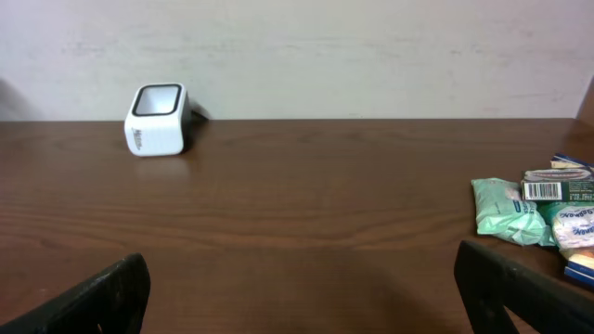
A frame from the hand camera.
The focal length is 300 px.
To center on the pale green packet at (x=510, y=219), the arm must translate right.
The gripper's remaining advance to be level with the white barcode label at (x=543, y=190) is 216 mm.
For alignment with the white barcode label at (x=543, y=190), the direction of travel is right.
